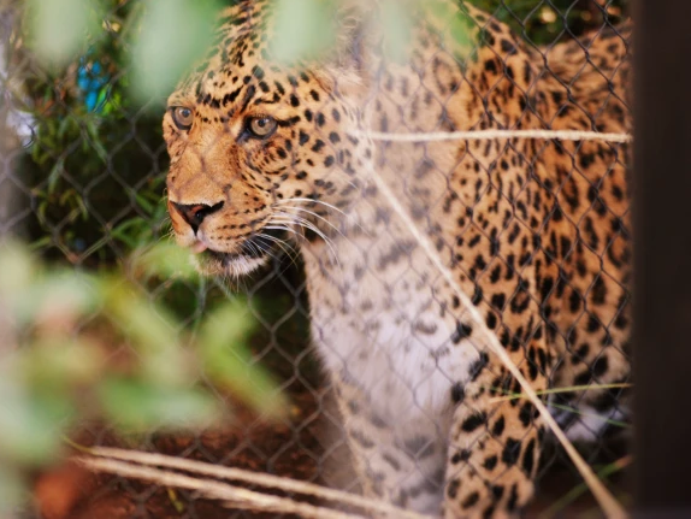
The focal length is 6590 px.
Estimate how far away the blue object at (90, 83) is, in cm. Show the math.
Edge pixels: (84, 61), (102, 108)
Real span ≈ 4.3 cm
Span in pixels = √((102 - 84)² + (108 - 61)²) = 50 px
Distance from the camera = focal length · real span / span in pixels = 6590 · 4.3 / 50 = 566.7 cm
